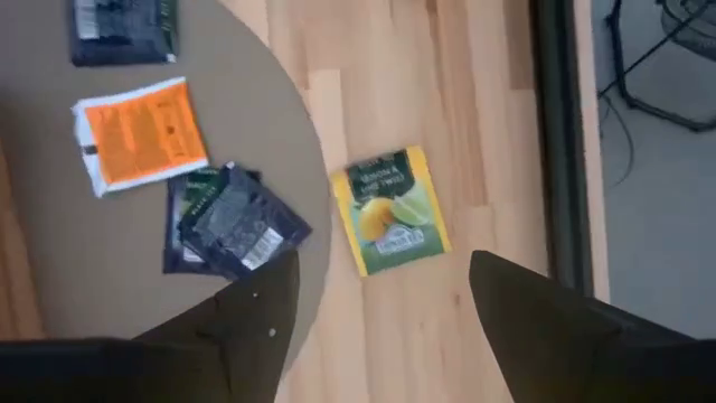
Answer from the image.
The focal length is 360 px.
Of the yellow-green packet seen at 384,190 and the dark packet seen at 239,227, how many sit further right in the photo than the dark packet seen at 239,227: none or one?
one
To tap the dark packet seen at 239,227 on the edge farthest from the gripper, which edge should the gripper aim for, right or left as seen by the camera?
left
